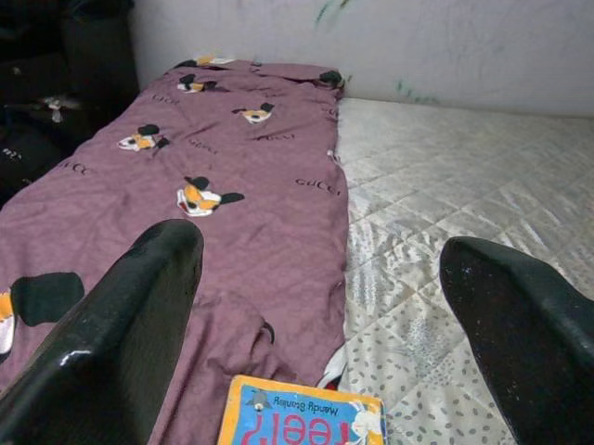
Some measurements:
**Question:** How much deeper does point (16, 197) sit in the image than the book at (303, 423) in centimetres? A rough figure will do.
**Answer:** 32 cm

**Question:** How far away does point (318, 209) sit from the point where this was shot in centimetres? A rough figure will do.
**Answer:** 71 cm

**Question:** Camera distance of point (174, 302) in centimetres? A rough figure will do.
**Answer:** 8 cm

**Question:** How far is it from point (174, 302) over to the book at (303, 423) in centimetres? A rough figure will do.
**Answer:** 35 cm

